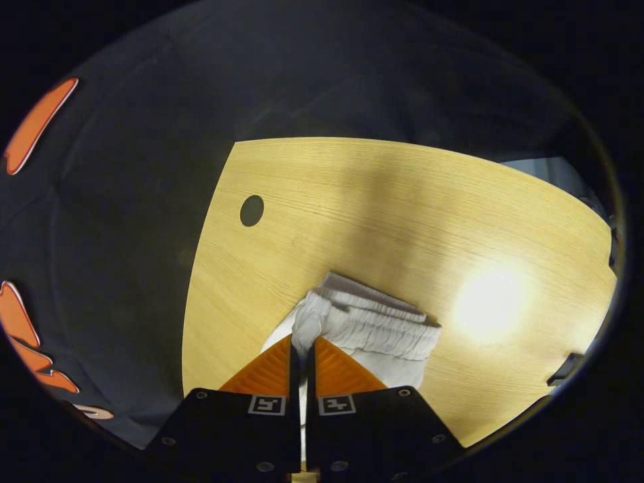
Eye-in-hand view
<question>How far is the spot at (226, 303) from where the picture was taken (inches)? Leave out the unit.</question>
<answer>12</answer>
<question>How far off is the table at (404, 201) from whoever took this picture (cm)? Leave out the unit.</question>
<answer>20</answer>
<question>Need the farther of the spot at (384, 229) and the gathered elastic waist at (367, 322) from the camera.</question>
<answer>spot at (384, 229)</answer>
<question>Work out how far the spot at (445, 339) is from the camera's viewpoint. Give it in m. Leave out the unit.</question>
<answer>0.16</answer>
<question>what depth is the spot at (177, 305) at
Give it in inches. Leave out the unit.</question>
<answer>14</answer>
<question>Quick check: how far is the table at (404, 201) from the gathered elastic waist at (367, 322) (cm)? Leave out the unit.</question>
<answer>13</answer>
